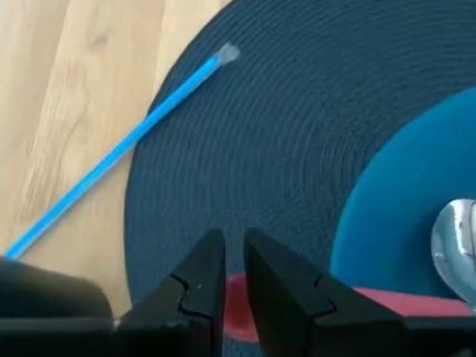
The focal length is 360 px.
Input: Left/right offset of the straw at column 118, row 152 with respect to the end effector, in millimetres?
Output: About 64 mm left.
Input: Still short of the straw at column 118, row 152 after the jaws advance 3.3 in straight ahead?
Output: yep
